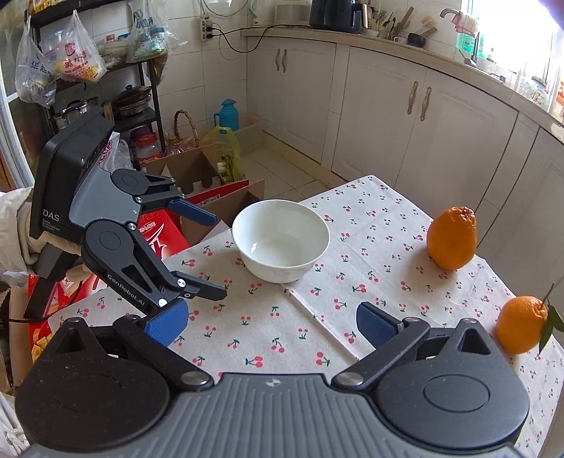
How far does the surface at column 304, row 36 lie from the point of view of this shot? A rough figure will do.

About 100 centimeters

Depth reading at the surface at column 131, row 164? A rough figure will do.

About 95 centimeters

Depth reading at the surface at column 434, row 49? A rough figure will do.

About 90 centimeters

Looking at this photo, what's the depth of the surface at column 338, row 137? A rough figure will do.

About 121 centimeters

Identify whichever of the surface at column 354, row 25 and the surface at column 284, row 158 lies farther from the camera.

The surface at column 284, row 158

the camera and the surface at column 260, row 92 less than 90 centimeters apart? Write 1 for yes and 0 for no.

0

